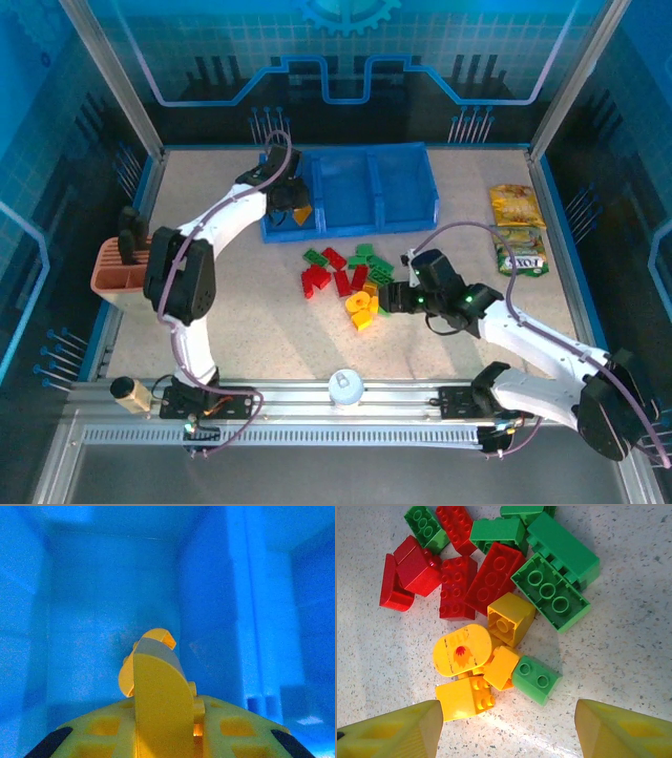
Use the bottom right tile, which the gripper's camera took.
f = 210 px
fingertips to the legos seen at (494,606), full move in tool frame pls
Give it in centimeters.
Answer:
The move is 1.1 cm left, 1.6 cm up and 9.9 cm forward.
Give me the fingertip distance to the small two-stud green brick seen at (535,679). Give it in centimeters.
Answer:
Approximately 6.5 cm.
